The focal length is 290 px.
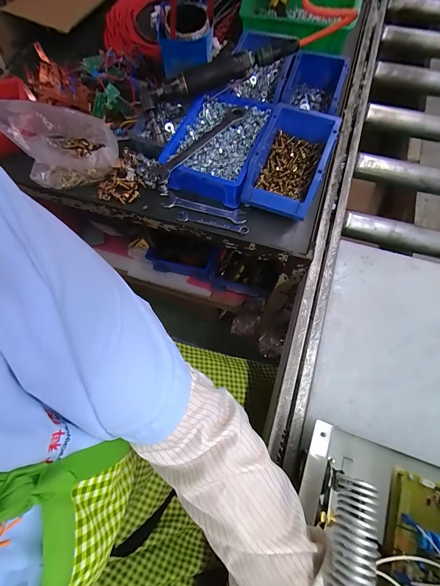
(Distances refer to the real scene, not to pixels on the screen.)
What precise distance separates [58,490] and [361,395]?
38.6 cm

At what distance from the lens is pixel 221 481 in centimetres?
25.0

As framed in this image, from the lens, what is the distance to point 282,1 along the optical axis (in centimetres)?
62.2

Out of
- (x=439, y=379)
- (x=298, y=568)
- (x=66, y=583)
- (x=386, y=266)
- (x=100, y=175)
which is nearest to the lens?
(x=66, y=583)

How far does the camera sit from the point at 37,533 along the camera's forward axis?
0.594 ft

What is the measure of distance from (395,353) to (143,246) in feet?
2.253

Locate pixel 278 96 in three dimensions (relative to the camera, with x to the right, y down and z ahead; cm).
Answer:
(10.4, -35.3, 51.0)

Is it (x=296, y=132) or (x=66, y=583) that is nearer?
(x=66, y=583)

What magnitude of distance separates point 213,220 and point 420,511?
1.572ft

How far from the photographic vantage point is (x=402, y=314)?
0.448 meters

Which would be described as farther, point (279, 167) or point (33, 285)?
point (279, 167)

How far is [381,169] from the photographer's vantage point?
1.871 ft

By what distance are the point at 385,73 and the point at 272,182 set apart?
440 millimetres

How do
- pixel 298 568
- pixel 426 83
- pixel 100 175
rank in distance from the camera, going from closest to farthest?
1. pixel 298 568
2. pixel 100 175
3. pixel 426 83

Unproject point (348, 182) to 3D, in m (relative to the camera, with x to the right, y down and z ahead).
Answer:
(0.239, -0.207, 0.530)

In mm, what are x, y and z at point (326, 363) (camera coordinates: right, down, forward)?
(159, 104, 423)

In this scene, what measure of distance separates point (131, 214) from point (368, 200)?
0.845 meters

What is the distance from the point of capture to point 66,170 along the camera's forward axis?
508mm

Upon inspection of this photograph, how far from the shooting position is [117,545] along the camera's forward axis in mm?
407

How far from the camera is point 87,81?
550 millimetres

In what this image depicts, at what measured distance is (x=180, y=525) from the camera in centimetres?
44.9

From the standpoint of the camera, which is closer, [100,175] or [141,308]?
[141,308]

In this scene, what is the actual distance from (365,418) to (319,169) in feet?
1.209
